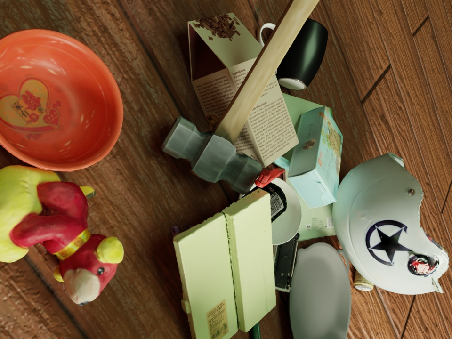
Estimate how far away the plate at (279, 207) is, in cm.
63.8
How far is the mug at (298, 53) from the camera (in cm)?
72.0
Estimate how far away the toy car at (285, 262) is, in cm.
65.9
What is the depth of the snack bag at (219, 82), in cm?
60.3
